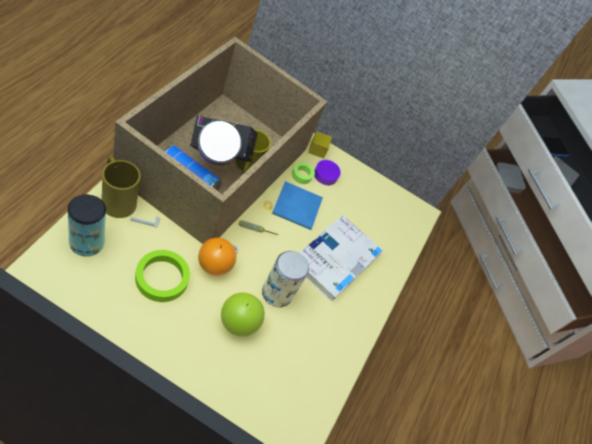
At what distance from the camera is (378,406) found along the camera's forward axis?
1887 millimetres

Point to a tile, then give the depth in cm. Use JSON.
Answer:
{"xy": [297, 205], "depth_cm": 137.9}

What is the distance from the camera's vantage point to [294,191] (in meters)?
1.40

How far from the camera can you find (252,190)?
4.185ft

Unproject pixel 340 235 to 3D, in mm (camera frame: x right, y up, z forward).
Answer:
(98, -29, 1349)

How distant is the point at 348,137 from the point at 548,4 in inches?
25.46

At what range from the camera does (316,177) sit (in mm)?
1442

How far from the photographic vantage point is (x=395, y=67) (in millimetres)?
1511

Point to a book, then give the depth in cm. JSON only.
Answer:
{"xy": [339, 257], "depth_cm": 131.5}

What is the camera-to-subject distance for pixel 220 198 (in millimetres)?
1133

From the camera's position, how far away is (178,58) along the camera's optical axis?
2467 mm

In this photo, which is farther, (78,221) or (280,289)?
(280,289)

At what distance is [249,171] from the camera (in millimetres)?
1186

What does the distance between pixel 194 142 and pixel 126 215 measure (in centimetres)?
20.4

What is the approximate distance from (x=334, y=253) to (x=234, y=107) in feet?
1.49

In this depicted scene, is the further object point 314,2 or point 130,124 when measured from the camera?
point 314,2

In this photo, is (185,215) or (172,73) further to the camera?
(172,73)

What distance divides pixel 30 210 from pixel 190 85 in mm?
894

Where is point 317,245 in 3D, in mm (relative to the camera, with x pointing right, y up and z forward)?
(47, -51, 1317)
